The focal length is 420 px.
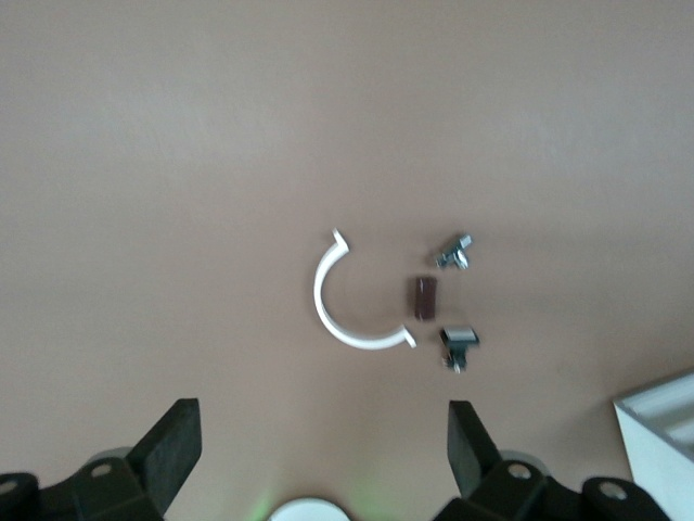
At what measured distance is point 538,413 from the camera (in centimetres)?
67.4

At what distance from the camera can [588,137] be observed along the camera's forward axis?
58.2cm

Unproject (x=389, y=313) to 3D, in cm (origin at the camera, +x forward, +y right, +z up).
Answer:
(62.0, 5.8, -7.1)

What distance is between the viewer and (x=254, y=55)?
53.3 cm

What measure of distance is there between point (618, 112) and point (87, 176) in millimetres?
726

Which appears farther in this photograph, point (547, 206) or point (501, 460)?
point (547, 206)

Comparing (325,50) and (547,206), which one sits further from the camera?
(547,206)

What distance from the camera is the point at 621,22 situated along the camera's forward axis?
0.551m

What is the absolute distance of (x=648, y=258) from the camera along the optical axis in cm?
62.8

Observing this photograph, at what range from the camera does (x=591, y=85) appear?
566 millimetres

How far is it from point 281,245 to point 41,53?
0.377 m

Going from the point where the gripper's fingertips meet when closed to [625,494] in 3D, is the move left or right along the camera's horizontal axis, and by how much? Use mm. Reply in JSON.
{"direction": "right", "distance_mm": 72}

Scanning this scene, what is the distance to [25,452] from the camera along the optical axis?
2.076ft

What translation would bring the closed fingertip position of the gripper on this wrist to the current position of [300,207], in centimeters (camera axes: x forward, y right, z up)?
(41.5, -5.8, 14.1)

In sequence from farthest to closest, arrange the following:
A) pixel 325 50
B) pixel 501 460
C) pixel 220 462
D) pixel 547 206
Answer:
pixel 220 462 > pixel 547 206 > pixel 325 50 > pixel 501 460

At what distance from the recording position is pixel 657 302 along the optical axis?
25.38 inches

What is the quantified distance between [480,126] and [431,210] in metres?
0.130

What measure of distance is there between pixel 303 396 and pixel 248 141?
37.9cm

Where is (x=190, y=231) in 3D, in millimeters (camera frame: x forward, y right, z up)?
(577, -220, 46)

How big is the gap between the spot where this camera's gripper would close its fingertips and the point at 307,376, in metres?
0.485

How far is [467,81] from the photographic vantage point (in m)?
0.555

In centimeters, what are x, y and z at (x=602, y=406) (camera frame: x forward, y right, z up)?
(67.9, 41.1, -23.0)

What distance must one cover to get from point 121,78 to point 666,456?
2.881ft

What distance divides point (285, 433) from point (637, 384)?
1.869 feet

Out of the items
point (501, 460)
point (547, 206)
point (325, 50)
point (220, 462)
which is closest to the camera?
point (501, 460)

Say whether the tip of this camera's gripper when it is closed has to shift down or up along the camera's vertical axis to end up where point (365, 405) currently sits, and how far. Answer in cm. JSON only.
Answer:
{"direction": "down", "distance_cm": 15.5}
